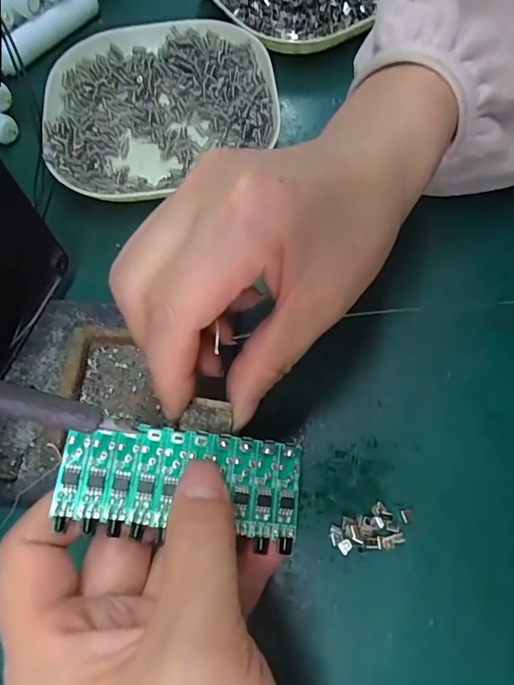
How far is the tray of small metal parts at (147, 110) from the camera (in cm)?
29.1
